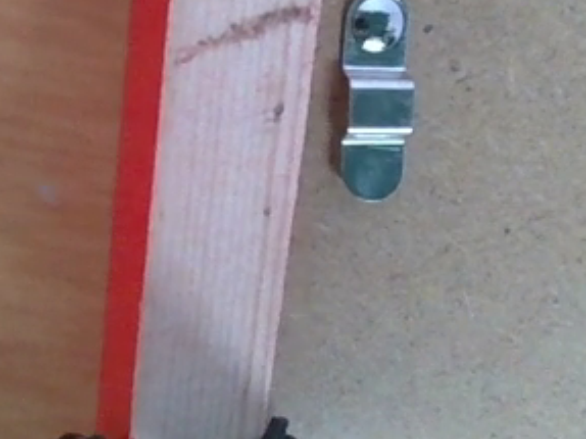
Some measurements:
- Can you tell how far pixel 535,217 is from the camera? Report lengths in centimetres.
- It's about 11.0 cm away.
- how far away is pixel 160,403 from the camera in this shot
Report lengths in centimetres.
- Depth: 8.4 cm.
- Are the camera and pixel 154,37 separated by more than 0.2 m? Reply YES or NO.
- NO
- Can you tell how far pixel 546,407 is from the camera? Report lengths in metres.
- Pixel 546,407 sits about 0.120 m away.
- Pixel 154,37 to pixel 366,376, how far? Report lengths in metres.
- About 0.053 m.
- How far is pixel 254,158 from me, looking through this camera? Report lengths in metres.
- About 0.081 m.
